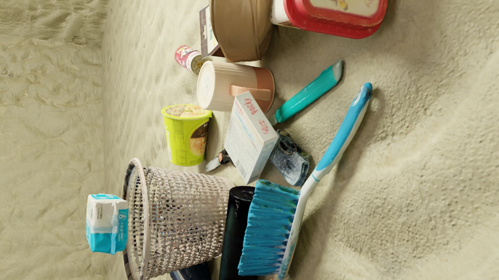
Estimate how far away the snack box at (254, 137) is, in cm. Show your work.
Endpoints: (248, 91), (246, 184)
Actual span ≈ 14.4 cm
Span in pixels = √((248 - 246)² + (184 - 91)²) = 93 px
Focal length ≈ 360 px
Distance from the camera = focal length · actual span / span in pixels = 360 · 14.4 / 93 = 55.7 cm
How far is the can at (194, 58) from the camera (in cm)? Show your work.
Endpoints: (176, 49), (201, 66)
Actual span ≈ 7.3 cm
Span in pixels = √((201 - 176)² + (66 - 49)²) = 30 px
Distance from the camera = focal length · actual span / span in pixels = 360 · 7.3 / 30 = 87.6 cm
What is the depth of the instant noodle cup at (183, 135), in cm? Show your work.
Endpoints: (186, 104), (186, 166)
Actual span ≈ 14.3 cm
Span in pixels = 166 - 104 = 62 px
Distance from the camera = focal length · actual span / span in pixels = 360 · 14.3 / 62 = 83.0 cm
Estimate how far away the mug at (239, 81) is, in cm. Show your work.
Endpoints: (197, 84), (275, 92)
Actual span ≈ 12.7 cm
Span in pixels = √((275 - 197)² + (92 - 84)²) = 78 px
Distance from the camera = focal length · actual span / span in pixels = 360 · 12.7 / 78 = 58.6 cm
